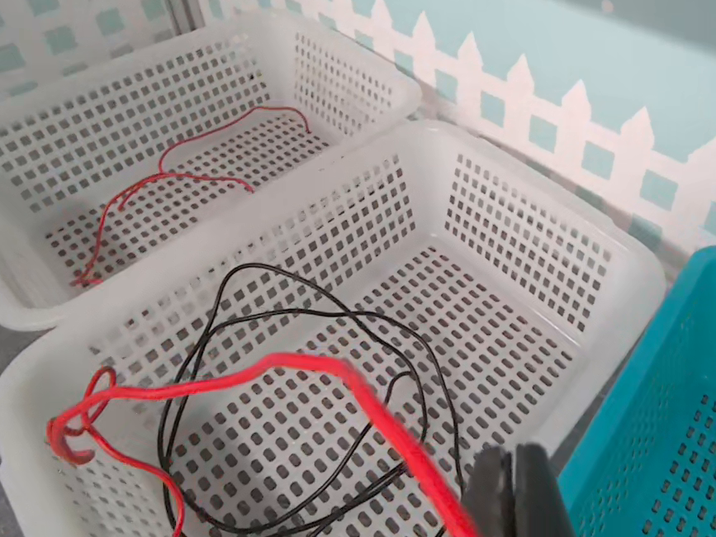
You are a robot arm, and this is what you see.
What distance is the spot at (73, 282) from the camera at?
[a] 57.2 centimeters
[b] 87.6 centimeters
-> a
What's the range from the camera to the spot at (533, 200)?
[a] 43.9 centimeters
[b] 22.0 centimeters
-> a
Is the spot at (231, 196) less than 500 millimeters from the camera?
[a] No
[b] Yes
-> a
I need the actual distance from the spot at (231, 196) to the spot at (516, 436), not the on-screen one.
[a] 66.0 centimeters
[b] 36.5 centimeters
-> b
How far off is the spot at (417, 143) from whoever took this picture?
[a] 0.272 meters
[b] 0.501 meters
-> b
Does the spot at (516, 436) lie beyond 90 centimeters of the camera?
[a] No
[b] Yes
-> a
